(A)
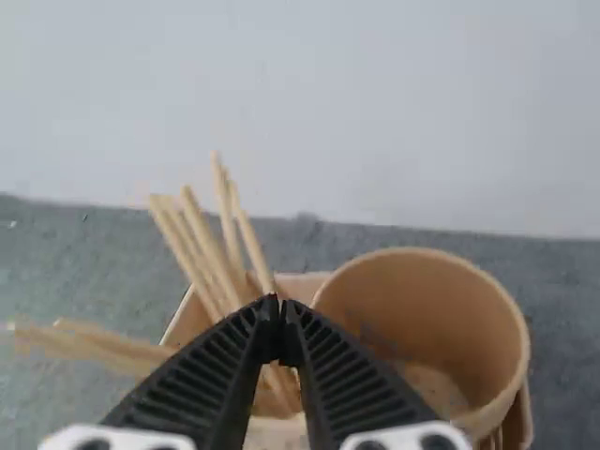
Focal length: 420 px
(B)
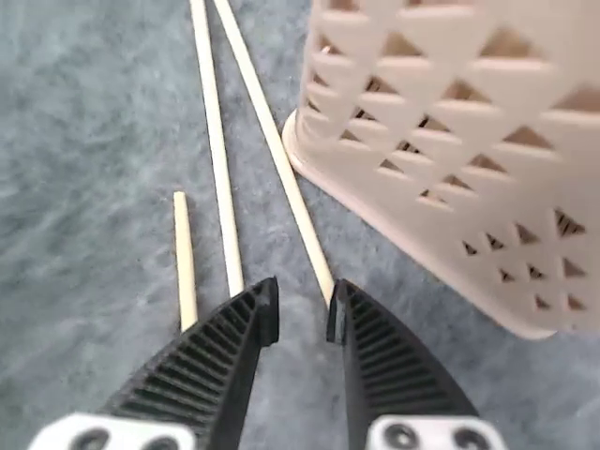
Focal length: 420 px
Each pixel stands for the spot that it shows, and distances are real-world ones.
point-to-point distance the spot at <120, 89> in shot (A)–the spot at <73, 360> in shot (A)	10.8 inches
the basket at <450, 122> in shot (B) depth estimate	4.1 inches
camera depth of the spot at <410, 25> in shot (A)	12.8 inches
